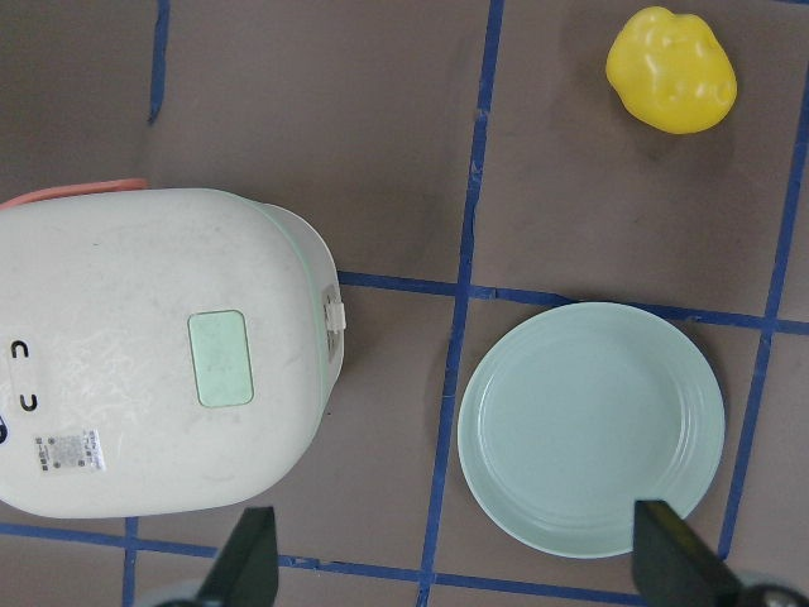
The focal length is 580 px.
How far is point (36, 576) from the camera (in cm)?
49.0
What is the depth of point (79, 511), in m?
0.288
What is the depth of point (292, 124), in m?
0.440
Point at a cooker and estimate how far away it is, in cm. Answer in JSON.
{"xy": [152, 353], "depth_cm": 26.9}
